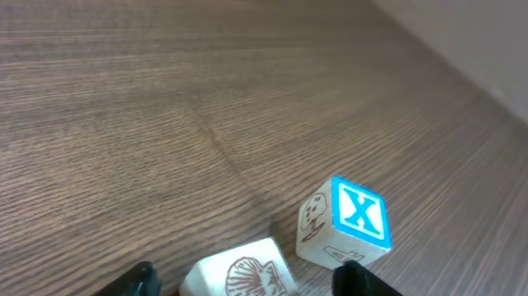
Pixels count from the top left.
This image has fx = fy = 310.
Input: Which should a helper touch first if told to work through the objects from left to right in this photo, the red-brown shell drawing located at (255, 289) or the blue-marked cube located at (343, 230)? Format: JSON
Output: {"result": "the red-brown shell drawing"}
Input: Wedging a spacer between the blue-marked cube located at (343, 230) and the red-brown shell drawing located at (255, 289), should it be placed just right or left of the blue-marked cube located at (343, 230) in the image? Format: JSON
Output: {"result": "left"}
